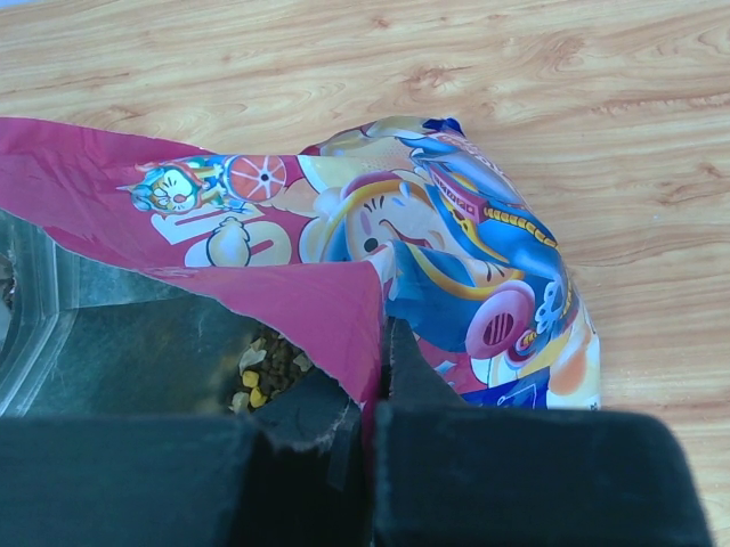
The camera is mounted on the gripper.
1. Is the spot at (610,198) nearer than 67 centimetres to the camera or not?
Yep
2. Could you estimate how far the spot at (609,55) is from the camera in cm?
40.0 centimetres
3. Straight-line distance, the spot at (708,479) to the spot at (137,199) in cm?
43.3 centimetres
